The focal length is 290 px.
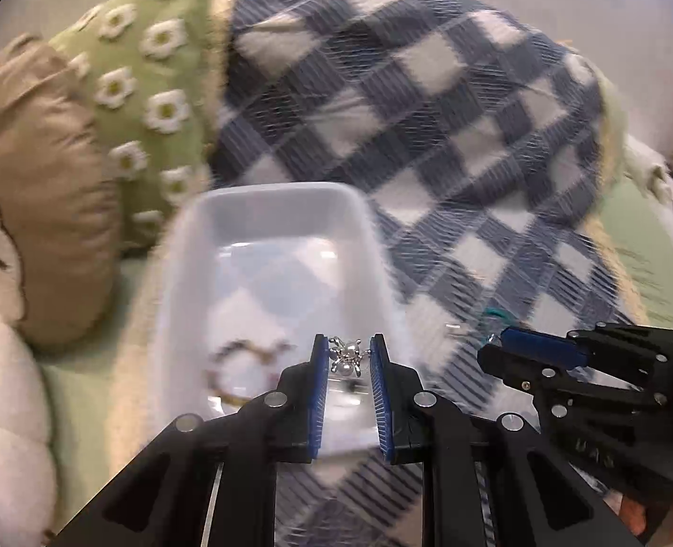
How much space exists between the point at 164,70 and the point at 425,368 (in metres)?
0.418

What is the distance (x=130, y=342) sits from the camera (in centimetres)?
24.8

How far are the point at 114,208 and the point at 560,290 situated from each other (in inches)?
22.54

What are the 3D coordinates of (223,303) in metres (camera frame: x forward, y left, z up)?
(0.313, 0.127, -0.034)

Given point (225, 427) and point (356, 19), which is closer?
point (225, 427)

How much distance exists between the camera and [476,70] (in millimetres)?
304

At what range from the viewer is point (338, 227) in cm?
36.0

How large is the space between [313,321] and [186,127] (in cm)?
25.8

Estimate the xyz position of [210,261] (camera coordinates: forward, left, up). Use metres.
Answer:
(0.333, 0.153, 0.014)

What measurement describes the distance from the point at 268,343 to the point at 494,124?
43.1 centimetres

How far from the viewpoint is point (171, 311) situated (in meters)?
0.229

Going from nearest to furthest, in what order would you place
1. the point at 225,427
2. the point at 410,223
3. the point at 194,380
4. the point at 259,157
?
the point at 225,427 < the point at 194,380 < the point at 259,157 < the point at 410,223

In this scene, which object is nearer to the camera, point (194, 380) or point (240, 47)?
point (194, 380)

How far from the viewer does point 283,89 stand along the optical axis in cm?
31.5

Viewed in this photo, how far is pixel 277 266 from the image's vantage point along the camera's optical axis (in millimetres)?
351

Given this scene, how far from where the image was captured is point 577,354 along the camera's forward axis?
12.0 cm

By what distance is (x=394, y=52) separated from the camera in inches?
11.62
